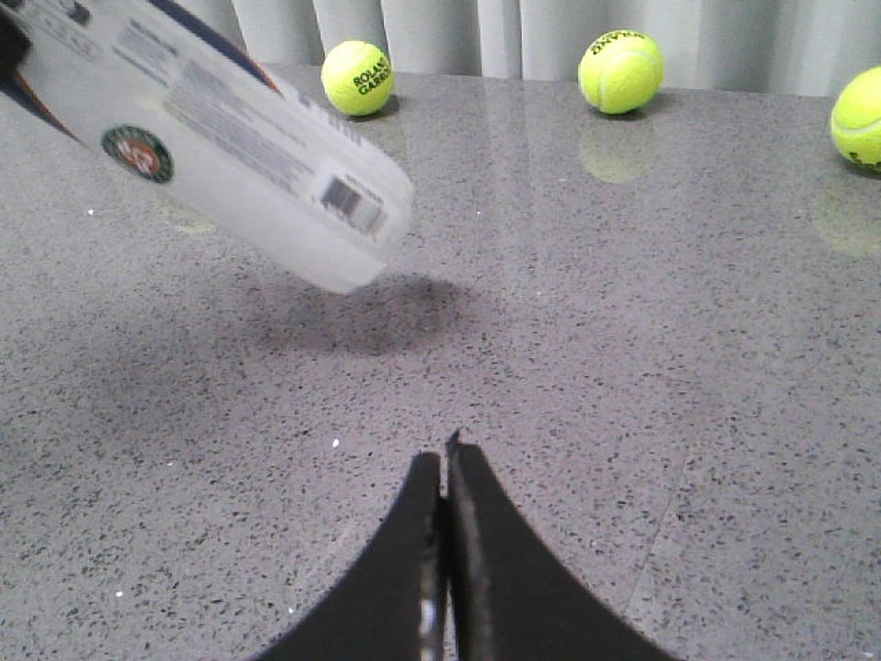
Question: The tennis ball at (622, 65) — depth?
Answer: 551 mm

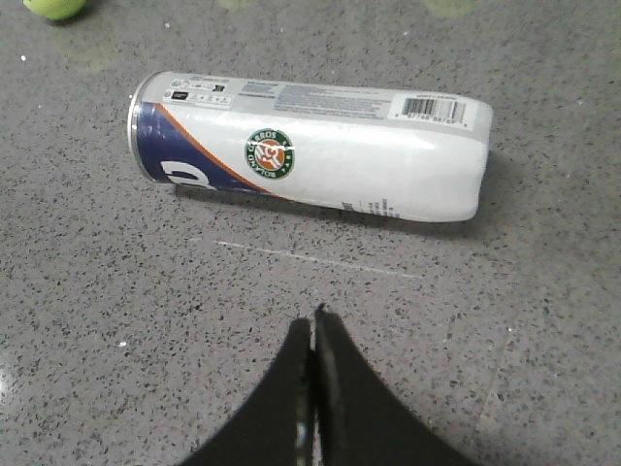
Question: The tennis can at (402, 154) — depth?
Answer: 257 mm

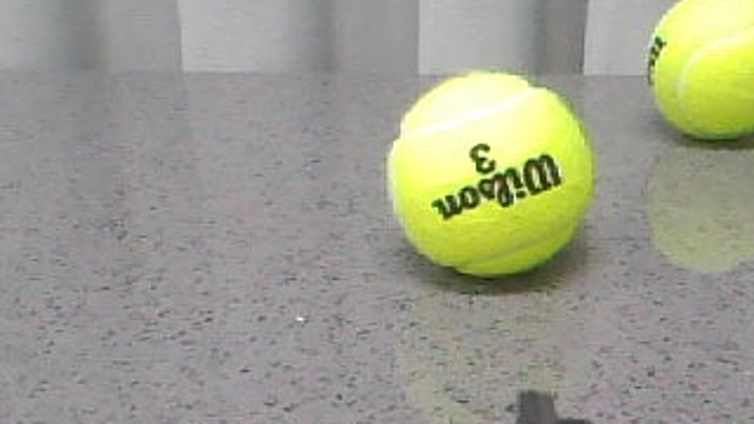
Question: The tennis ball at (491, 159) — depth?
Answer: 374 mm

